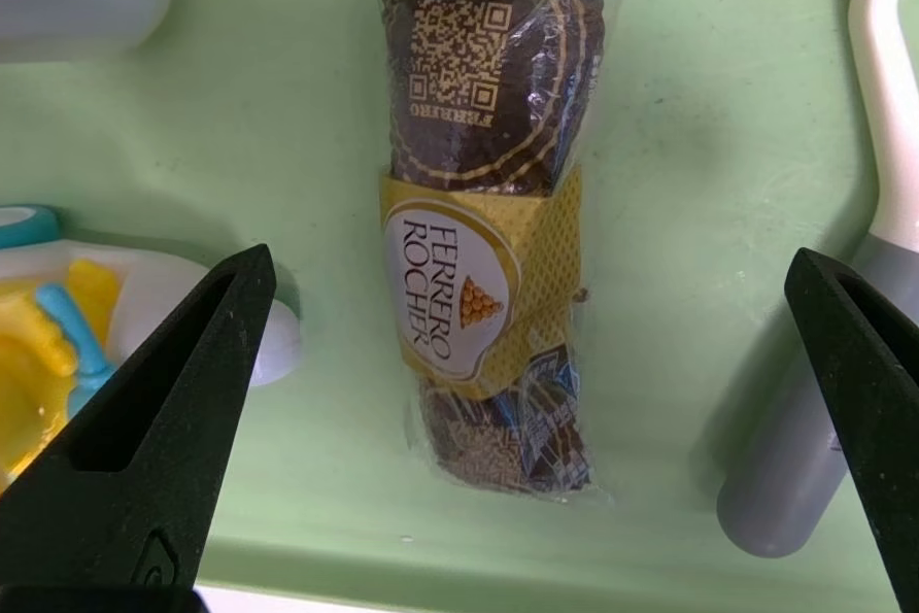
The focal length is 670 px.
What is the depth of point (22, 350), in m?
0.120
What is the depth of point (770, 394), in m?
0.171
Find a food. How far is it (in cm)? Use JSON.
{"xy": [494, 26], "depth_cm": 11.0}
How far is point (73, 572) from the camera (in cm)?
6.0
